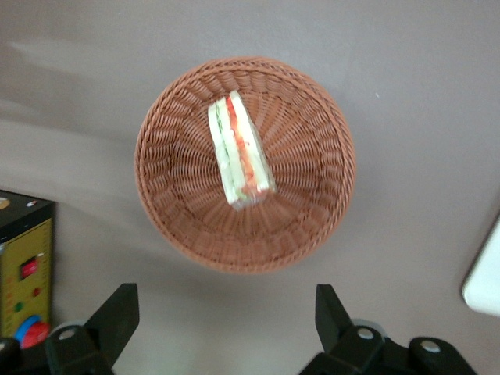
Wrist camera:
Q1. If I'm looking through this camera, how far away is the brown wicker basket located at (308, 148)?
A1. 17.0 inches.

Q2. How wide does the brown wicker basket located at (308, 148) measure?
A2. 11.4 inches.

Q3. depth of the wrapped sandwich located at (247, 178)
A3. 13.1 inches.

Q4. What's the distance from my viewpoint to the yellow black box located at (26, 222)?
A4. 16.4 inches.

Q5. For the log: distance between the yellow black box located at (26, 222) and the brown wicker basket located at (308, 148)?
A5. 16.0 inches.

